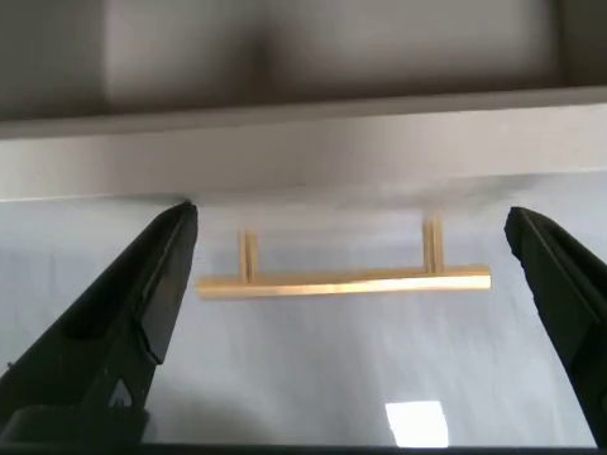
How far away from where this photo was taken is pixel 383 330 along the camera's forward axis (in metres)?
0.292

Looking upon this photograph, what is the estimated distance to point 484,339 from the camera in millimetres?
284

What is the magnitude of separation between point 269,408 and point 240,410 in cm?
2.1

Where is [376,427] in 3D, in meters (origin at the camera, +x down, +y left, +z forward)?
(0.139, -0.050, 0.284)

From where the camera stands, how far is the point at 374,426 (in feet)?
0.933

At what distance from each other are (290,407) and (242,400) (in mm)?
35

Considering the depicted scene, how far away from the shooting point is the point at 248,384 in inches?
11.70

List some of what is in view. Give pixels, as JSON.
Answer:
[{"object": "handle", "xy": [345, 281]}]

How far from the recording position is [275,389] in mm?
295

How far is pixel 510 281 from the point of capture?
0.940ft

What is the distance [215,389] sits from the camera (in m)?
0.299

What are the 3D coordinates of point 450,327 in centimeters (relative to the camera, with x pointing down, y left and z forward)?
(7.1, -10.4, 28.8)

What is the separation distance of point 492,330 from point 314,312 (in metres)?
0.126

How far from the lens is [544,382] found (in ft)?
0.904

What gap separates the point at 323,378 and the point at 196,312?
4.06 inches
